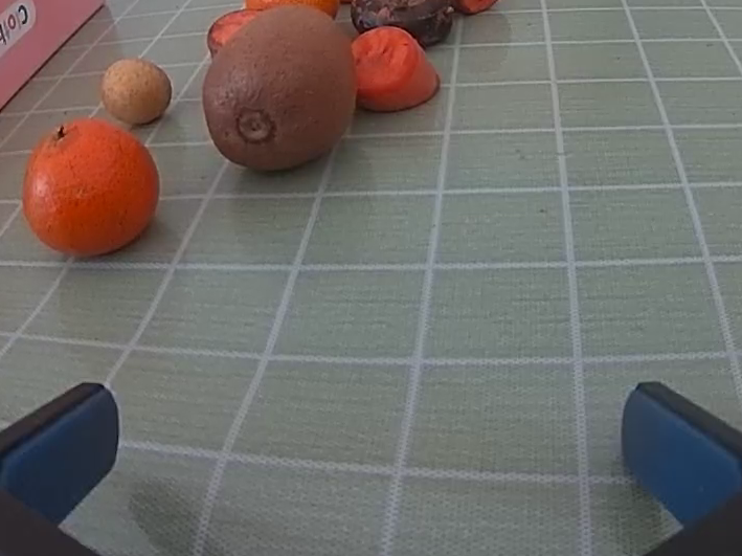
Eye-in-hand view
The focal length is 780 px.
> If the image were wrongly displayed as its mirror image, which way would one look from the kiwi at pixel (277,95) to find the small tan fruit at pixel (132,85), left or right?
right
> An arrow drawn on the photo from the small tan fruit at pixel (132,85) to the kiwi points which way horizontally, left or right?
right
